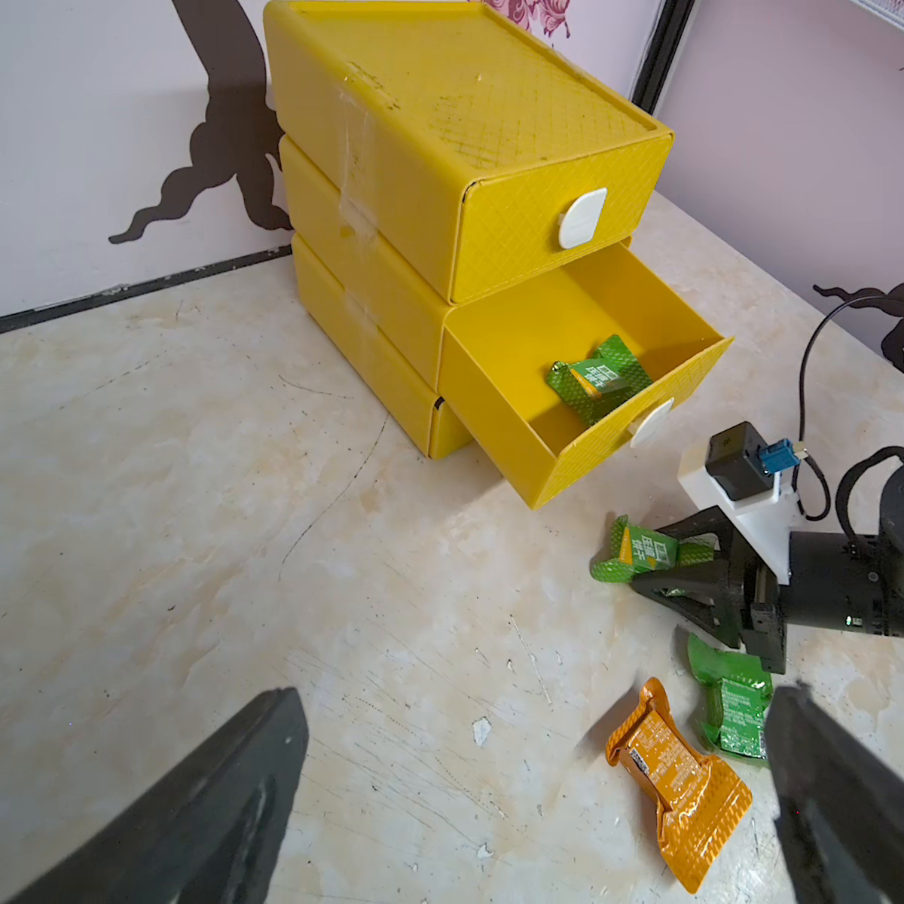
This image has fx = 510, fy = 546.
Query: To aim the TCP right at the orange packet, is that up or down in the image?
Result: down
Query: tcp to the orange packet along the approach axis, how far
(in m)
Result: 0.115
Query: Looking at the image, is the yellow drawer seen at (429,422) situated on the gripper's left or right?
Result: left
Query: Give the lateral move that would center the gripper on the orange packet. (in m) Count right as positive.
Result: +0.106
Query: What's the along-axis gap between the gripper tips and the yellow drawer seen at (429,422)? (in m)
Result: 0.269
